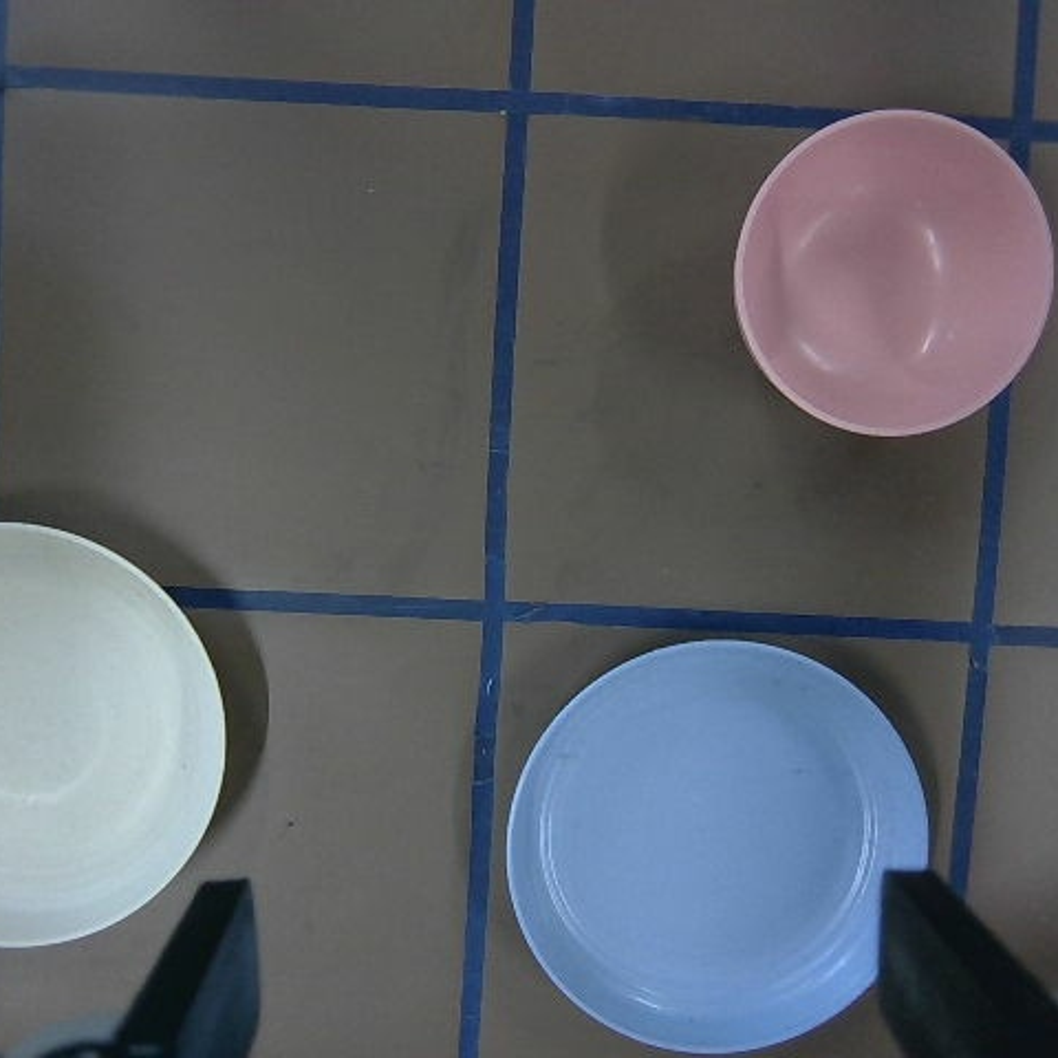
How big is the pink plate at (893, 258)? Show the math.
Physical span ≈ 13.6 cm
Opposite edges: (894, 111), (894, 435)
Span in the image = 435 − 111 = 324 px
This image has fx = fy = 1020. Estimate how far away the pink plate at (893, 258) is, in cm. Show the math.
Distance = focal length × physical span ÷ span in the image = 1020 × 13.6 ÷ 324 = 42.8 cm
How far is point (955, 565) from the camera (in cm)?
49.5
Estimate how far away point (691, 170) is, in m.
0.480
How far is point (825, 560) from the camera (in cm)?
49.5
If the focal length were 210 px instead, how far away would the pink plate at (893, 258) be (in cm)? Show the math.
Distance = focal length × physical span ÷ span in the image = 210 × 13.6 ÷ 324 = 8.8 cm
